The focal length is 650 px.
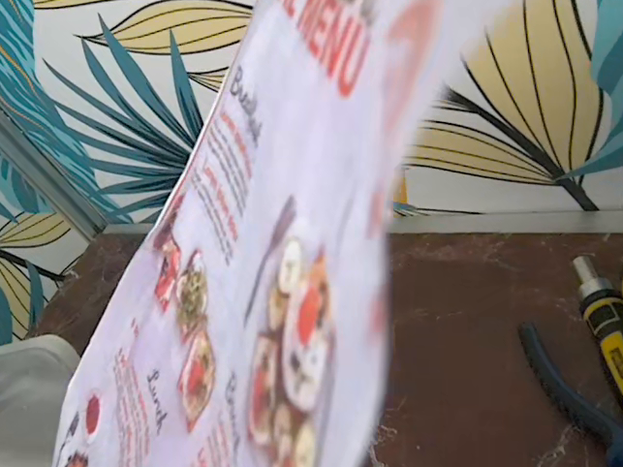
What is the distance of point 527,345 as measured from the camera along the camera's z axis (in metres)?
0.425

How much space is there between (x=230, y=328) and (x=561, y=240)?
403 millimetres

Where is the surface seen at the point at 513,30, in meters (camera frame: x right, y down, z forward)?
(0.125, -0.120, 0.434)

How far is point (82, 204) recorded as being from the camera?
35.31 inches

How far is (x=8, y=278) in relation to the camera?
2.801 feet

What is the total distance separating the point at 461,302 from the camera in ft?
1.608

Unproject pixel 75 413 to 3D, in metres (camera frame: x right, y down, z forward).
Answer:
(-0.071, 0.050, 0.188)

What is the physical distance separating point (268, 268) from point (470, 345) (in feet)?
1.206

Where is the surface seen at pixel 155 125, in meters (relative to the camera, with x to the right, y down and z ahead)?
(-0.171, -0.108, 0.688)

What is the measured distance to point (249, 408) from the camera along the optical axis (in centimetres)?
11.1

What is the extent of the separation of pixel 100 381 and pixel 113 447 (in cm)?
2.5

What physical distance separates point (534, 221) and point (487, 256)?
5.0 centimetres

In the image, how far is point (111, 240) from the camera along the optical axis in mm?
858

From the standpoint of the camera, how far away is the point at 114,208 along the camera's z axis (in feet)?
2.906

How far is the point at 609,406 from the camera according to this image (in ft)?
1.265

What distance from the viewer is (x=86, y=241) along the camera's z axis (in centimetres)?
94.4
